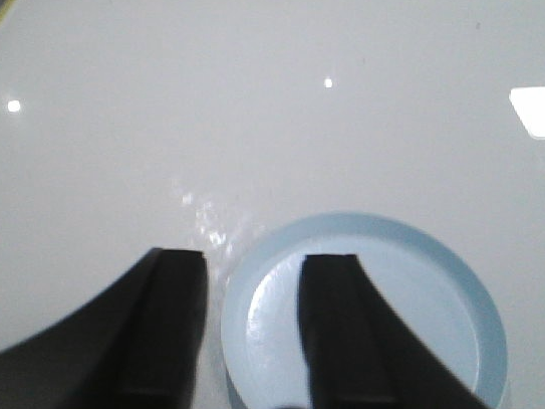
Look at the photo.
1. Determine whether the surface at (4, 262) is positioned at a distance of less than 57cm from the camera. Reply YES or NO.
YES
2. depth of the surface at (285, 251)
39.4cm
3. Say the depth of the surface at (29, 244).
40.7cm
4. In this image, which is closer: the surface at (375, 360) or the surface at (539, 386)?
the surface at (375, 360)
